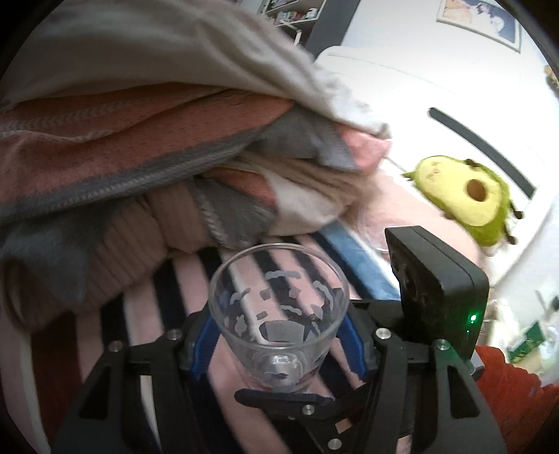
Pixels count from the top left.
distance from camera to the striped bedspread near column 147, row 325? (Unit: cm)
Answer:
17.7cm
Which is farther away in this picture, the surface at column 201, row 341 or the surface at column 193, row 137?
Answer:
The surface at column 193, row 137
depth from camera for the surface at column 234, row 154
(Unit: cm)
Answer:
21.7cm
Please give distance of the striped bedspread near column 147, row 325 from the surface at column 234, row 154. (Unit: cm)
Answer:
20.5cm
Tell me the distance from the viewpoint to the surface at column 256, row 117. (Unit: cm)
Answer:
21.3cm
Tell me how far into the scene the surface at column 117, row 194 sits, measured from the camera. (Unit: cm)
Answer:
13.9cm
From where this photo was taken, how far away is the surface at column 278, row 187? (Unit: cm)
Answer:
28.2cm
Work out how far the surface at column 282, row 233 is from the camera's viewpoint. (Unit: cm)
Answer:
34.2cm
